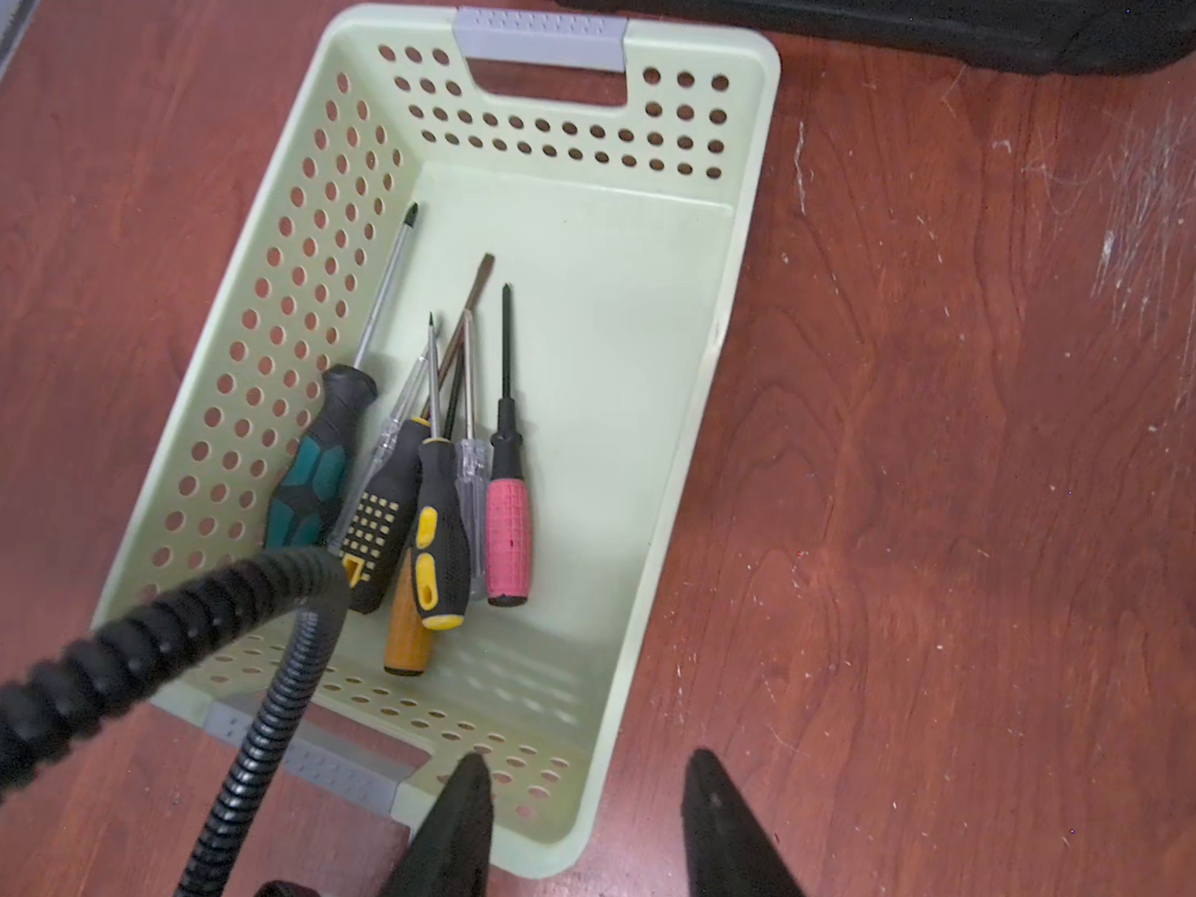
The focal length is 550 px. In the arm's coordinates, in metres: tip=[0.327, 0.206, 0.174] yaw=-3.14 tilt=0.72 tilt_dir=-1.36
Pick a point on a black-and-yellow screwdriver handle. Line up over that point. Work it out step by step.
Black-and-yellow screwdriver handle: at (442, 558)
Spot straight below the gripper: (664, 685)
Gap right in the image ≈ -0.096 m
Gap up in the image ≈ 0.050 m
Image right, in the arm's axes = (cos(yaw), sin(yaw)) = (cos(-3.14), sin(-3.14)) = (-1.000, -0.002)
Image up, in the arm's axes = (-sin(yaw), cos(yaw)) = (0.002, -1.000)
Move = gap right · image right + gap up · image up = -0.096 · (-1.000, -0.002) + 0.050 · (0.002, -1.000) = (0.096, -0.050) m
Target = tip + move = (0.327, 0.206) + (0.096, -0.050) = (0.423, 0.156) m
Distance to move = √(0.096² + (-0.050)²) = 0.108 m
Lined up before moving (within 0.02 m)? 0.108 ≥ 0.02, so no
